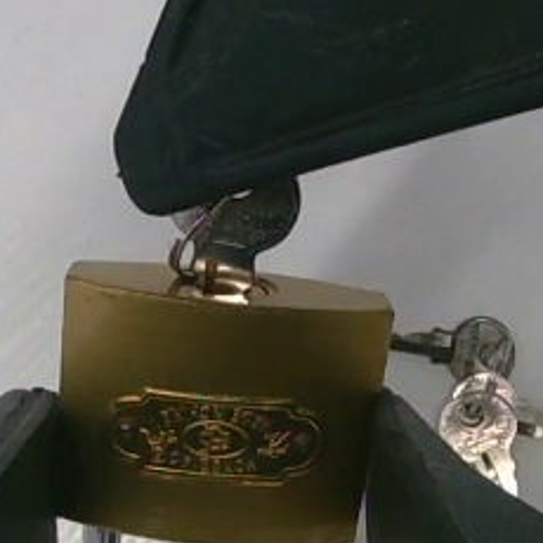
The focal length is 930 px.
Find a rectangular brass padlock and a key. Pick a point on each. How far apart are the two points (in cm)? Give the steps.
Rectangular brass padlock: pixel (216, 414), depth ≈ 12.8 cm
Key: pixel (482, 345), depth ≈ 24.3 cm
Difference in the image plane ≈ 6.7 cm
Depth difference = 24.3 - 12.8 = 11.5 cm
Total distance = √(difference in the image plane² + depth difference²) = √(6.7² + 11.5²) = 13.3 cm
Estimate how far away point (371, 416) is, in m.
0.137
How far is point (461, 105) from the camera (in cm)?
10.2
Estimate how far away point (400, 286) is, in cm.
24.9
